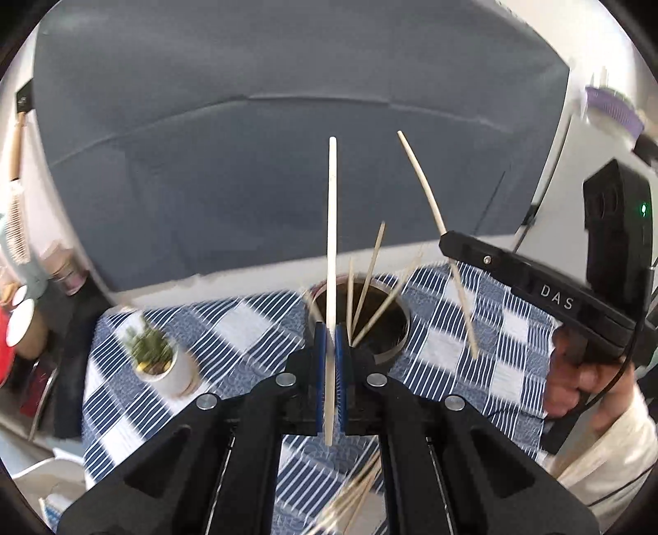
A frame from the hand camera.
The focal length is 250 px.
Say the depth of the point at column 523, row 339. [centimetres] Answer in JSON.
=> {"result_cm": 39.8}
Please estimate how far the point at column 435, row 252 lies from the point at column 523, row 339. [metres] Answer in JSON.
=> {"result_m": 0.294}
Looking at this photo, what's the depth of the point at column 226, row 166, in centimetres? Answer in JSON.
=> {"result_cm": 32.8}
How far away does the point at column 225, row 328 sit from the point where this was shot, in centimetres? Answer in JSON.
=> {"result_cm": 38.3}
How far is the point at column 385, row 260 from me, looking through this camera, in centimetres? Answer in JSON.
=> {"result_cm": 53.2}
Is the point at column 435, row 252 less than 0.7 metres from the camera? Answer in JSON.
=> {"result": true}
